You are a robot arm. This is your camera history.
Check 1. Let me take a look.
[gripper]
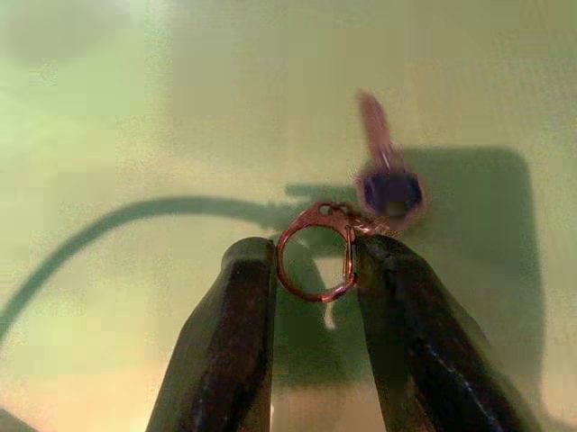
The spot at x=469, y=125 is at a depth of 11.4 cm.
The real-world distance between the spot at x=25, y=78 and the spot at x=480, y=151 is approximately 16.6 cm.
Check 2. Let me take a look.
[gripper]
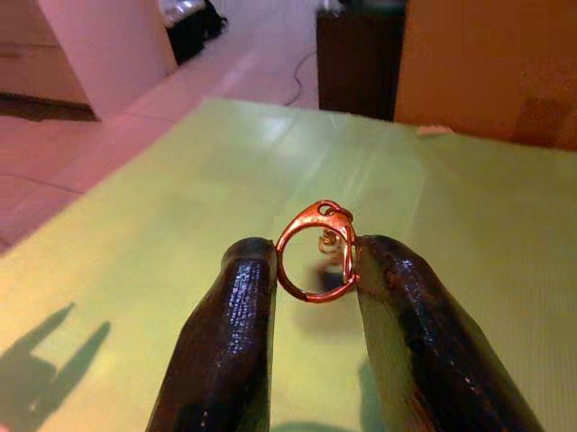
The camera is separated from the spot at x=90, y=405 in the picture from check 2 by 24.3 cm.
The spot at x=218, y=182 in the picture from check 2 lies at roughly 41.1 cm from the camera.
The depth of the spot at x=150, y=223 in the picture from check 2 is 37.0 cm.
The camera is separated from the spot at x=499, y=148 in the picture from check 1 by 11.3 cm.
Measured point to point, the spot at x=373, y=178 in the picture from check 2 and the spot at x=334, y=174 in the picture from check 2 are 4.2 cm apart.
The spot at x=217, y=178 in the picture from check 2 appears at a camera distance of 41.5 cm.
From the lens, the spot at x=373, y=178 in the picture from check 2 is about 39.1 cm away.
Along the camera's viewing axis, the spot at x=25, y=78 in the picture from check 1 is 14.1 cm out.
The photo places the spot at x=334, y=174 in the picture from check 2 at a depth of 40.2 cm.
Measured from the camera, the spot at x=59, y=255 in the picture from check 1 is 11.5 cm away.
